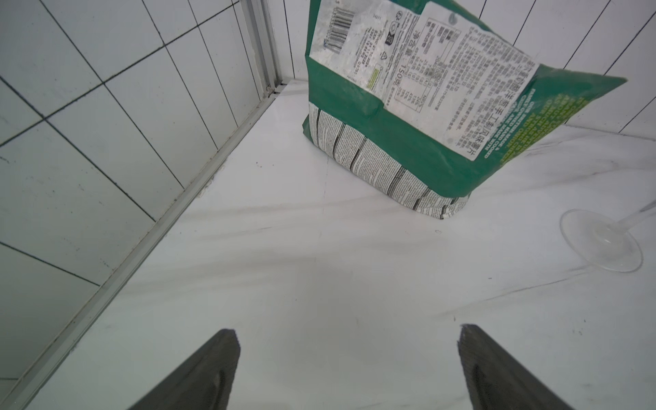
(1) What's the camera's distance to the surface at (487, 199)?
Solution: 251 millimetres
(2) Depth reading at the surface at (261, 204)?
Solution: 246 millimetres
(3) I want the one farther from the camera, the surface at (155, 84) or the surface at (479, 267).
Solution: The surface at (155, 84)
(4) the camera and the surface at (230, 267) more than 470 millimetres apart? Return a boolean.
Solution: False
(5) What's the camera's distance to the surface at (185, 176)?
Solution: 314 millimetres
